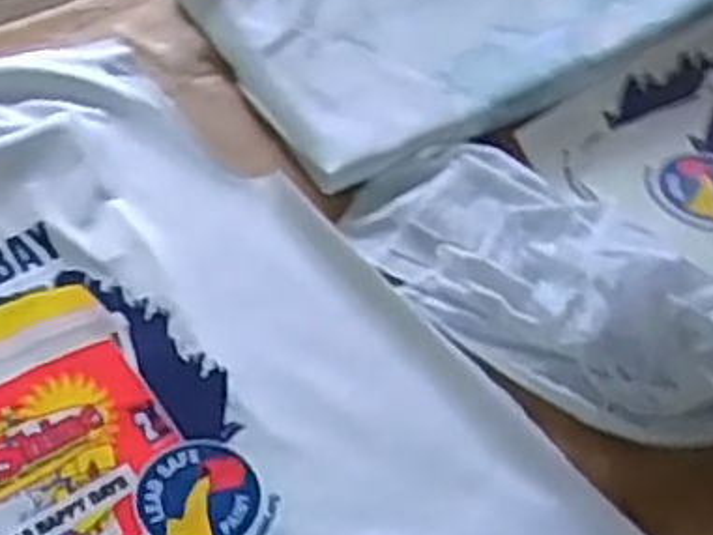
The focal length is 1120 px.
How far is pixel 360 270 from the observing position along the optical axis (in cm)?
78.1

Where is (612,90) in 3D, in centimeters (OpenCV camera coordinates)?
(20.3, -14.1, 89.7)

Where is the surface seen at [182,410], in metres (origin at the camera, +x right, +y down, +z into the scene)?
(-0.110, 0.090, 0.703)

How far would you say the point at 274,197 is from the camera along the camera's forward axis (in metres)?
0.823

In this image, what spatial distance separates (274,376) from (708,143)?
40.6cm

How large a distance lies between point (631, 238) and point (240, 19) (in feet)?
1.240

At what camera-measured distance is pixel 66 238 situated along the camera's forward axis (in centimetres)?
78.9

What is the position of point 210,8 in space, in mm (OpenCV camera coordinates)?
(-124, -220, 950)

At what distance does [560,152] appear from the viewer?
0.863 meters

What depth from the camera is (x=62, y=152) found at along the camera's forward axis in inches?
32.63

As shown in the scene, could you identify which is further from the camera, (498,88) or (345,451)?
(498,88)

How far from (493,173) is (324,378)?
22.2cm

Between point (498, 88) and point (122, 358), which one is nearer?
point (122, 358)

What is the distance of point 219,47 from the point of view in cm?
93.9

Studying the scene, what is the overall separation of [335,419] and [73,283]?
0.207m

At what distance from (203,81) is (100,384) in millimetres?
311

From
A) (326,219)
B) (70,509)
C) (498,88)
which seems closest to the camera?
(70,509)

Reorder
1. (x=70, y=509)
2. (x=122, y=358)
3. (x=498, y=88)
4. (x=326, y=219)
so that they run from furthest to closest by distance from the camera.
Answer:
(x=498, y=88), (x=326, y=219), (x=122, y=358), (x=70, y=509)

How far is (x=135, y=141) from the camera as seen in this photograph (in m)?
0.846

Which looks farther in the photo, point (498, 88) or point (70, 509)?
point (498, 88)

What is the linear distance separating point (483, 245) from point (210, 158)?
21.6 cm

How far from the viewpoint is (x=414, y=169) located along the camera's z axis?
84.8 centimetres

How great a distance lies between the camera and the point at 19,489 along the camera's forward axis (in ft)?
2.166
